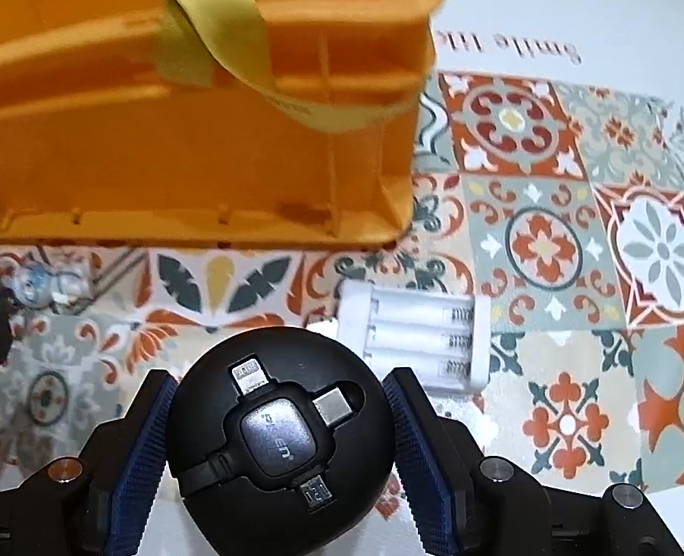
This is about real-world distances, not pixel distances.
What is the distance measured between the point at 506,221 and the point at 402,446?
7.66 inches

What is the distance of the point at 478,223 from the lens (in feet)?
0.862

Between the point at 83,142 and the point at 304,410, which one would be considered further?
the point at 83,142

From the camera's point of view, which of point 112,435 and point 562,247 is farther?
point 562,247

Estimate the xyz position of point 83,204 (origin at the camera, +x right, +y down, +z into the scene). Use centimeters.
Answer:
(-15.2, -4.3, 24.3)

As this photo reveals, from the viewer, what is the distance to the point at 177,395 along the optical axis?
0.329ft

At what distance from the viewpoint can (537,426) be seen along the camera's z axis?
21.2cm

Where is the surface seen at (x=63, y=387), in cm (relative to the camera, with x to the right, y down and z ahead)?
(-15.1, 6.3, 21.9)

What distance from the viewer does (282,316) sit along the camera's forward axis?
0.785 feet

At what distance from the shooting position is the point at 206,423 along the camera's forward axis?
9.5cm

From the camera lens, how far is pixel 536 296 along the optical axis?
24.3cm

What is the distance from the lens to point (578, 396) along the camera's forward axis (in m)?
0.218

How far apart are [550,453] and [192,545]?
17.8cm

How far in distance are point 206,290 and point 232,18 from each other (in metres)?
0.157

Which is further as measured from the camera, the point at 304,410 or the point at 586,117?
the point at 586,117

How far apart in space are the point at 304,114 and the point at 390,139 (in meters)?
0.079

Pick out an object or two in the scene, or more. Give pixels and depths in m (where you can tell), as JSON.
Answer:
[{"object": "round black cable hub", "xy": [280, 448]}, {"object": "basket", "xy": [166, 141], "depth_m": 0.187}, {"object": "white battery charger", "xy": [416, 334], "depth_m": 0.227}, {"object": "small figurine", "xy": [45, 281], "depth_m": 0.224}]

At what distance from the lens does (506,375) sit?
223 mm
